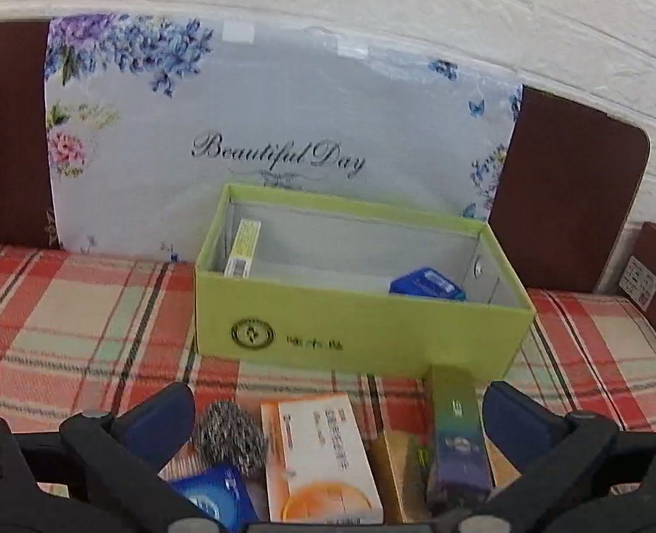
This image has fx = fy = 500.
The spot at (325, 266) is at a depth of 533 mm.
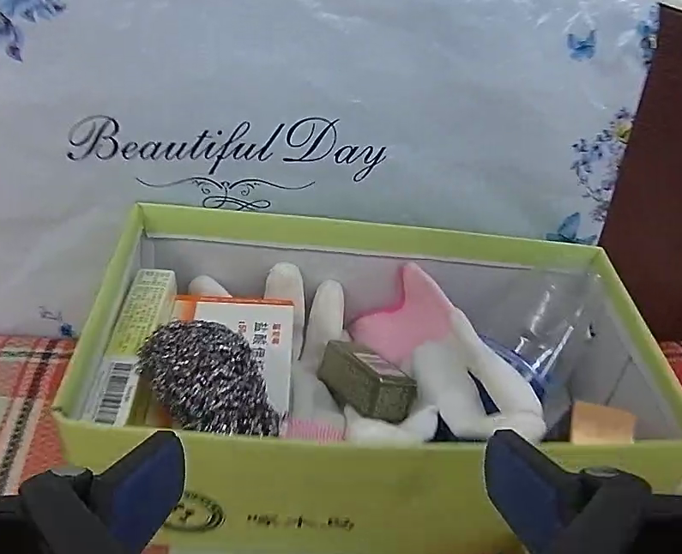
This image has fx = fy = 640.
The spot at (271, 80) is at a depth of 314 mm.
